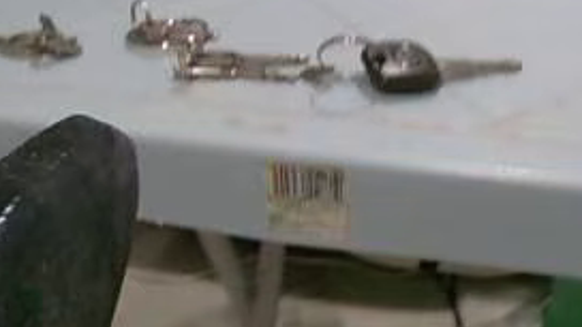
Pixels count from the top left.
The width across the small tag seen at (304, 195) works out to 3.2 centimetres.
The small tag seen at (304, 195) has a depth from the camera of 34.9 centimetres.
